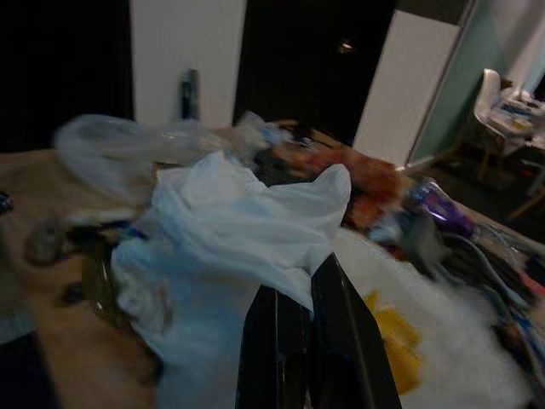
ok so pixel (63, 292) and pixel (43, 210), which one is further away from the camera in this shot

Pixel (43, 210)

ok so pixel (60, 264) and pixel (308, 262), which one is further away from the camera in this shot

Pixel (60, 264)

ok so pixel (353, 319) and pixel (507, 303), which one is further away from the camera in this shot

Pixel (507, 303)

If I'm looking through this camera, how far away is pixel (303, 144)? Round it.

75 centimeters

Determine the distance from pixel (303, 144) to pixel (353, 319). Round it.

69 centimeters

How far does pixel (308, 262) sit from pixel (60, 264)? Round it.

35 centimeters

